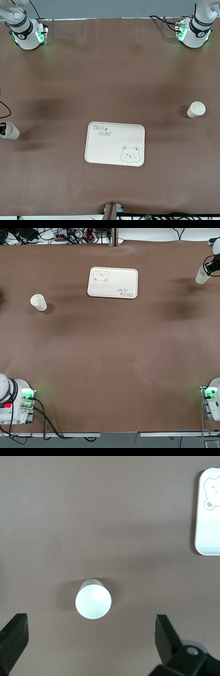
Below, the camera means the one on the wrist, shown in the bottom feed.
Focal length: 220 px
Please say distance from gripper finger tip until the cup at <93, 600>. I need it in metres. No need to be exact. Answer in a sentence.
The Euclidean distance from the gripper fingertips to the cup at <93, 600> is 0.30 m.
